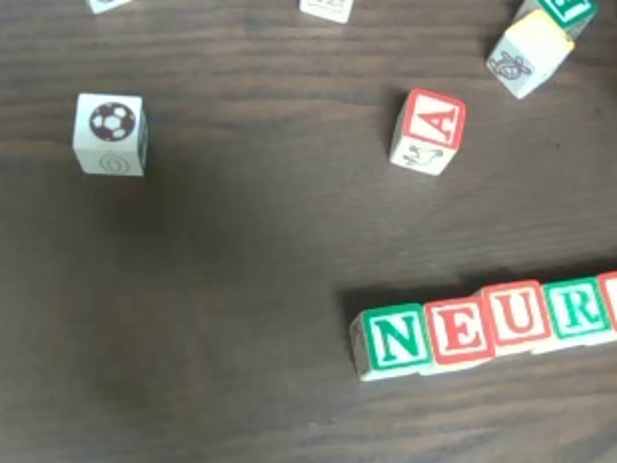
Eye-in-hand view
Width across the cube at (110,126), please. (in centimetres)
3.4
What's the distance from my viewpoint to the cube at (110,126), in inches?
12.1
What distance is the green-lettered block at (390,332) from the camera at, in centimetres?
29.7
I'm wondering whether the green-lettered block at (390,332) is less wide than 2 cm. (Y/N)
N
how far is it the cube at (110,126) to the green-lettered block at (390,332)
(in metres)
0.164
